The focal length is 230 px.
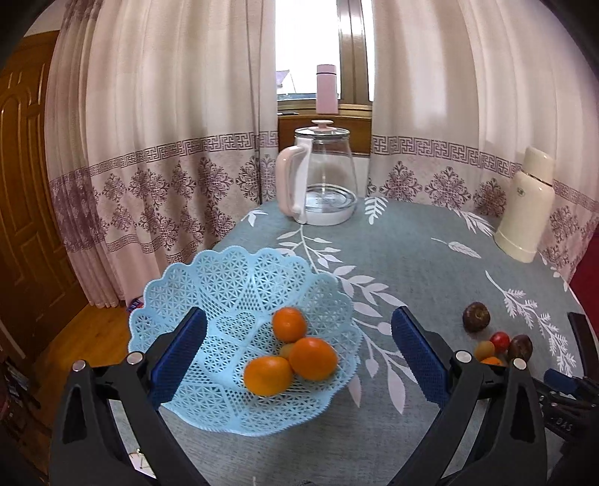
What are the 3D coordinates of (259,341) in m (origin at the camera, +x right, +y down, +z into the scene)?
(-0.041, 0.105, 0.232)

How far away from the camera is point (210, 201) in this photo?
73.3cm

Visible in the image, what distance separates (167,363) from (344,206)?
45.0 cm

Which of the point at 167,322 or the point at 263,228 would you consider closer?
the point at 167,322

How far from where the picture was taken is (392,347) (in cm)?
22.3

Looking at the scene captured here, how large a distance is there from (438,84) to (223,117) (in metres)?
0.618

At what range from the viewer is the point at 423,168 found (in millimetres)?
561

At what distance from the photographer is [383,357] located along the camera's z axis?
213 mm

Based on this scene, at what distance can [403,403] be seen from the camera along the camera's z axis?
0.163 meters

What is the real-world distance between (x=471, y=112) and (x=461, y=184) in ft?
0.711

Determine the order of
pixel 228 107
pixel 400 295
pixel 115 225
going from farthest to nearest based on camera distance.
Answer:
pixel 115 225 > pixel 228 107 > pixel 400 295

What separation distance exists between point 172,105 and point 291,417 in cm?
84.1

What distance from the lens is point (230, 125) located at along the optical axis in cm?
57.6

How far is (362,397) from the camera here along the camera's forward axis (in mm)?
176

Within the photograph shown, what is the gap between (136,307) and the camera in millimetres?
1073

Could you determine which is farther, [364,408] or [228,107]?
[228,107]

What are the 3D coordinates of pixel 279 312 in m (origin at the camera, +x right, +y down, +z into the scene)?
(-0.018, 0.069, 0.228)

